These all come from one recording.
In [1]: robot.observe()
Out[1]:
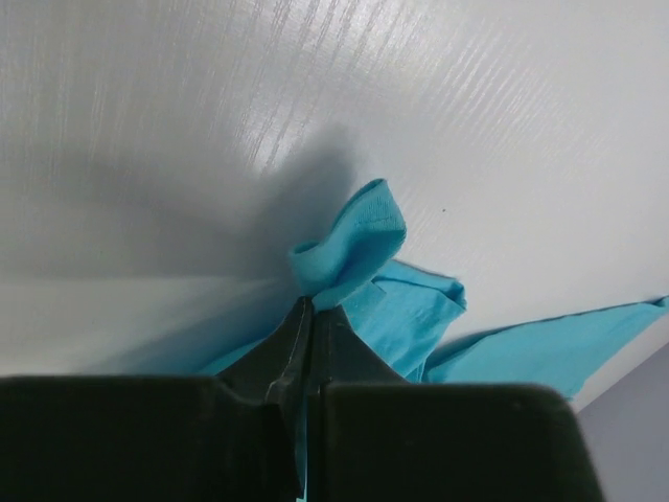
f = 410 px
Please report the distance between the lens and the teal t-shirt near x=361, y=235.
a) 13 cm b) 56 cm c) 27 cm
a
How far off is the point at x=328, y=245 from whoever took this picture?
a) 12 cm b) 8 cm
a
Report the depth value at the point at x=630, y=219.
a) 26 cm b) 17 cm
a
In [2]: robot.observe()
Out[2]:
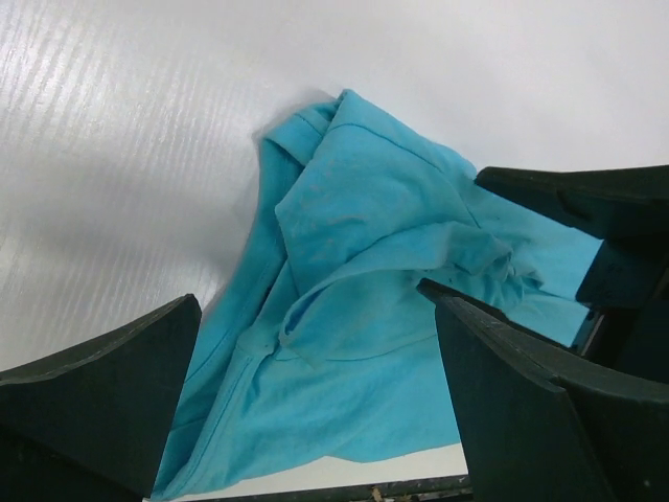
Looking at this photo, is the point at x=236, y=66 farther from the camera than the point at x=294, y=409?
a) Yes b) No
b
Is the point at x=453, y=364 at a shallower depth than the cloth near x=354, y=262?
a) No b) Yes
b
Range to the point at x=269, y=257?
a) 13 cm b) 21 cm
b
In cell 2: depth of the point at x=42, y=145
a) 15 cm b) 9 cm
a
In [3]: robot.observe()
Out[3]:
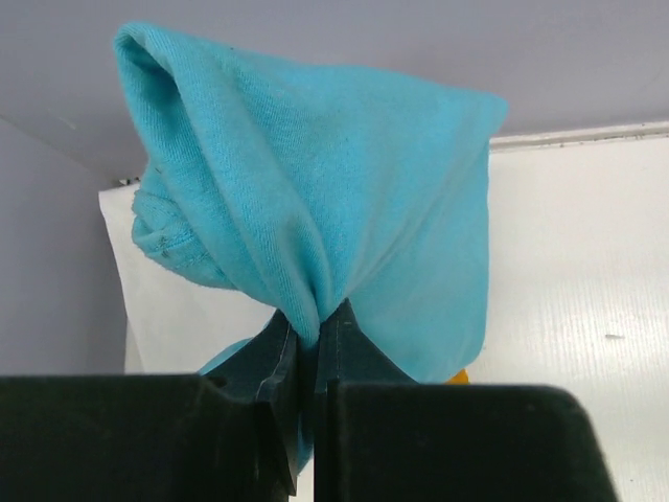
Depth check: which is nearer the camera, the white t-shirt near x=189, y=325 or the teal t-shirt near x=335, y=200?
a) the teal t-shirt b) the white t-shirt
a
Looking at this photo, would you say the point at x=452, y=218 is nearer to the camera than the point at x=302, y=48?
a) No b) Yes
b
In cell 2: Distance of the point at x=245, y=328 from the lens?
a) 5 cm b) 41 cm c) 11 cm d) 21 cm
d
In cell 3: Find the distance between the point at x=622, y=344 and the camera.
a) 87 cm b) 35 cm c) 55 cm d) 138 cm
b
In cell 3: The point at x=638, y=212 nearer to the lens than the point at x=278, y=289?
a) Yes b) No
b
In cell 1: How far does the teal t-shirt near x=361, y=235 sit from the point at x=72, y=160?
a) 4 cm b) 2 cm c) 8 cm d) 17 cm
c
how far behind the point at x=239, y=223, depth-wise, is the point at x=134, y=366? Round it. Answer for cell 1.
2 cm.
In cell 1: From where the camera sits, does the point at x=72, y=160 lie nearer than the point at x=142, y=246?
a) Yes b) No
a
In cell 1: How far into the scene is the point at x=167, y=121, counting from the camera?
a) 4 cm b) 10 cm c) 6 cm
b
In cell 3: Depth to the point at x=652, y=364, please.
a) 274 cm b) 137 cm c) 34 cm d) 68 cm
c
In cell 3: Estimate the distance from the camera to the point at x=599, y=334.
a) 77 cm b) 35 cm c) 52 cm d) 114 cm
b
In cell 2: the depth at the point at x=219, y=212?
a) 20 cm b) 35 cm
a
